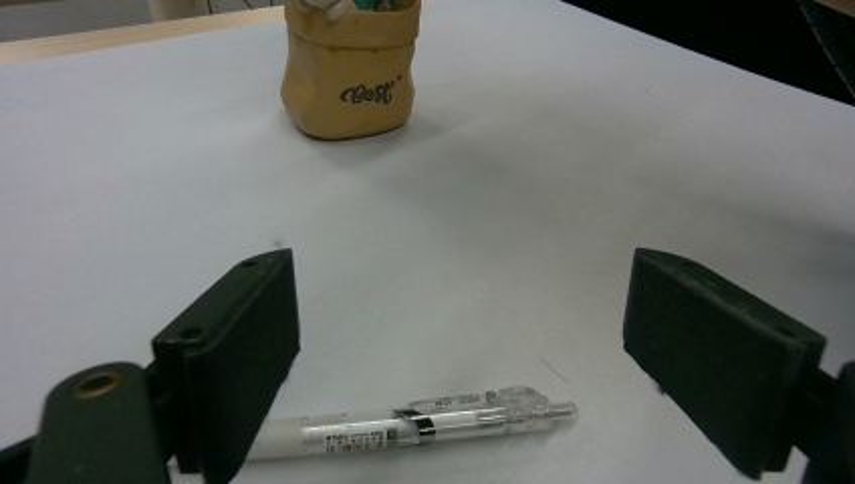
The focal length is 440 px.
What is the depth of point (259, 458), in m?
0.14
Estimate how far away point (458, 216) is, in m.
0.24
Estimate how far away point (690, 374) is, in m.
0.08
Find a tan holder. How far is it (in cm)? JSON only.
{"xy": [349, 75], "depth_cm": 24.6}
